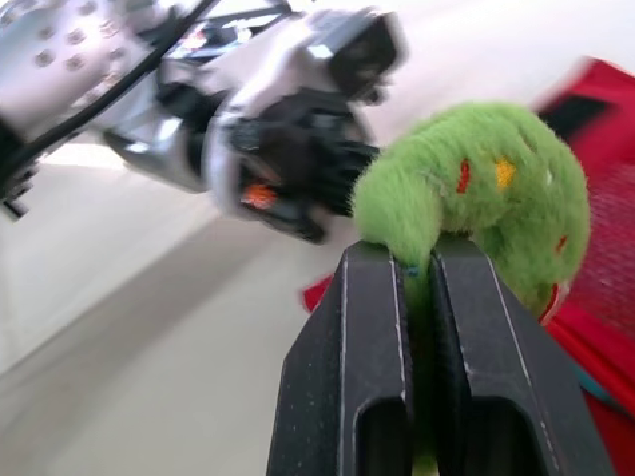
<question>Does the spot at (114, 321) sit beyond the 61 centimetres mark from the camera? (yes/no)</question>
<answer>no</answer>
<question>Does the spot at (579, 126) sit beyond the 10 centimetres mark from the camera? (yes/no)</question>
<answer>yes</answer>
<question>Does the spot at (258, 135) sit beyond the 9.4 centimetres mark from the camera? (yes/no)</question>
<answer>yes</answer>
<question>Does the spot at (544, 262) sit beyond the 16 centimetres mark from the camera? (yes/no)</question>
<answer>no</answer>
